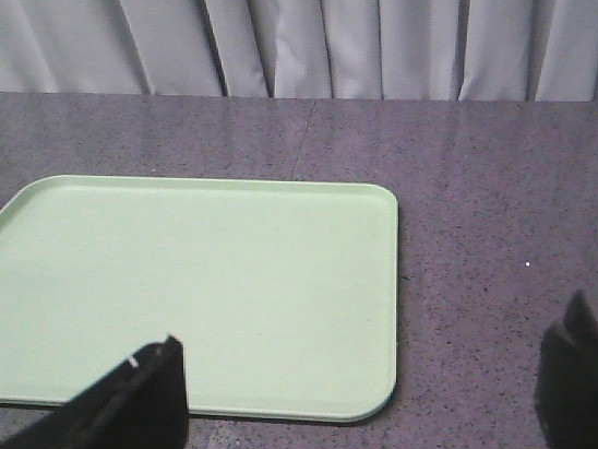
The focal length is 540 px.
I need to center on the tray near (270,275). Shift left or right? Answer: left
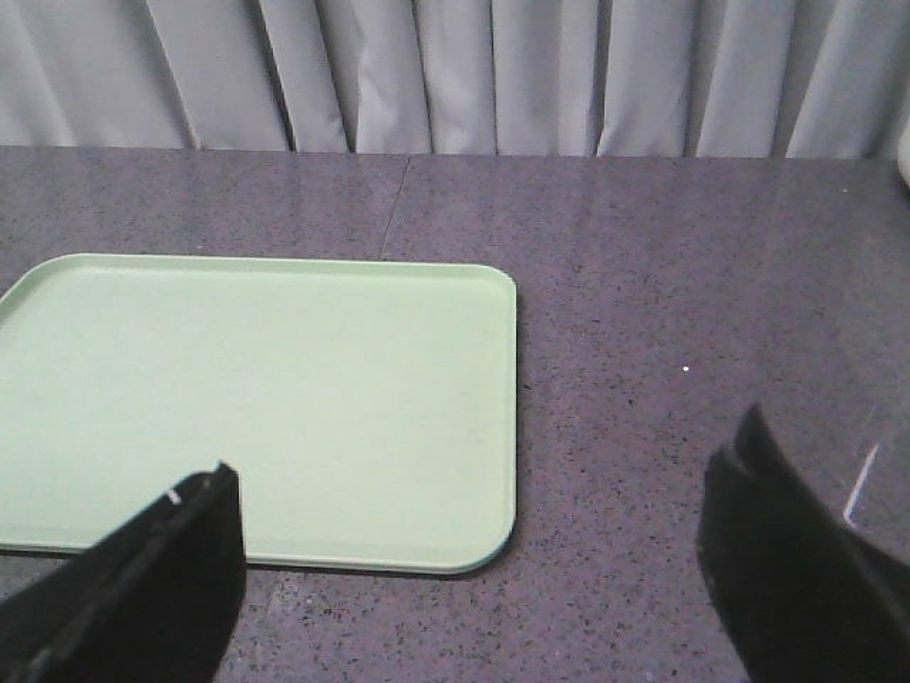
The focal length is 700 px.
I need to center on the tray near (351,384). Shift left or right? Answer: left
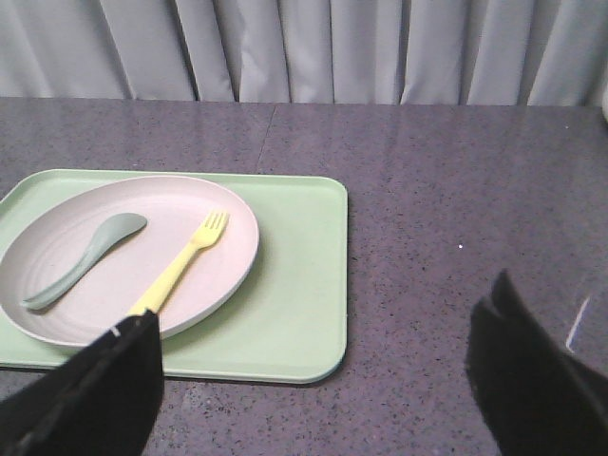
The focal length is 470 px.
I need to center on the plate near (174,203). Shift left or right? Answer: left
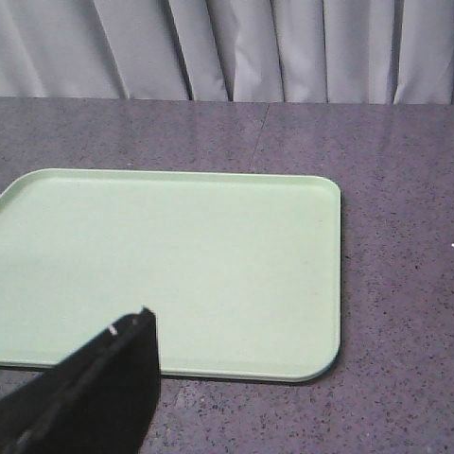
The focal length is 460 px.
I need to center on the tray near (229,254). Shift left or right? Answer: left
